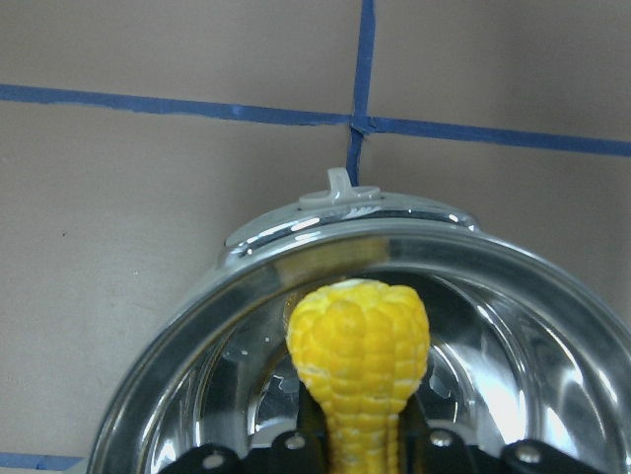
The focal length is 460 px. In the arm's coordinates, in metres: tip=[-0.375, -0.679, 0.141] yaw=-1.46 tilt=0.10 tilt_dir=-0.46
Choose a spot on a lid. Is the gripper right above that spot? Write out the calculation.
Lid: pixel (537, 318)
Going straight down, the gripper lands at: (353, 403)
Error right in the picture ≈ 0.081 m
Error up in the picture ≈ 0.022 m
Picture right, in the arm's axes = (cos(yaw), sin(yaw)) = (cos(-1.46), sin(-1.46)) = (0.111, -0.994)
Picture up, in the arm's axes = (-sin(yaw), cos(yaw)) = (0.994, 0.111)
Move = error right · picture right + error up · picture up = 0.081 · (0.111, -0.994) + 0.022 · (0.994, 0.111) = (0.031, -0.078) m
Goal = tip + move = (-0.375, -0.679) + (0.031, -0.078) = (-0.344, -0.757) m
Distance to move = √(0.031² + (-0.078)²) = 0.084 m
Lined up (within 0.02 m)? 0.084 ≥ 0.02, so no
